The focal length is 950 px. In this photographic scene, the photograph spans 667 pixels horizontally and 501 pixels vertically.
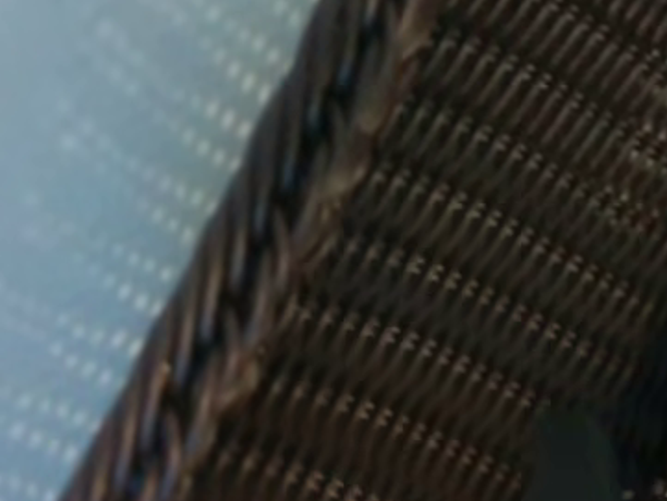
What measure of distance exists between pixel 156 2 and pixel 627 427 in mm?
181

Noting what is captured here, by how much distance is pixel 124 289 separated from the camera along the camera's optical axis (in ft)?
0.853

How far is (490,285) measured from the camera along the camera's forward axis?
268mm

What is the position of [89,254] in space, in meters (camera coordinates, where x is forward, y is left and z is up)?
(0.256, 0.063, 0.000)

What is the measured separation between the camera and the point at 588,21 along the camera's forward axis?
0.263 m

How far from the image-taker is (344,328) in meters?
0.259

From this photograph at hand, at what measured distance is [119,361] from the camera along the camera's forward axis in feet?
0.861

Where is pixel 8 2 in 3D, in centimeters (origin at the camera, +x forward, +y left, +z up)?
(24.1, 8.1, 6.2)

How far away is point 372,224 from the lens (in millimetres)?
257

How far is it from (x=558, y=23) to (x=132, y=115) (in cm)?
11.9

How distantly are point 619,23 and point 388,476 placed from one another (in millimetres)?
142

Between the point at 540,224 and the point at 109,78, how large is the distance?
0.124 meters

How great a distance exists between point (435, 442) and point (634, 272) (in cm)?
7.6

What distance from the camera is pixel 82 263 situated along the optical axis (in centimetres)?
25.6

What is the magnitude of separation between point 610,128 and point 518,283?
0.053 meters

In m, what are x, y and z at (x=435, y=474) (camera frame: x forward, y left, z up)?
(0.272, -0.028, -0.062)

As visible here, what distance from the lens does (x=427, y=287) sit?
26.3cm

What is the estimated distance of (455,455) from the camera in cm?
27.3
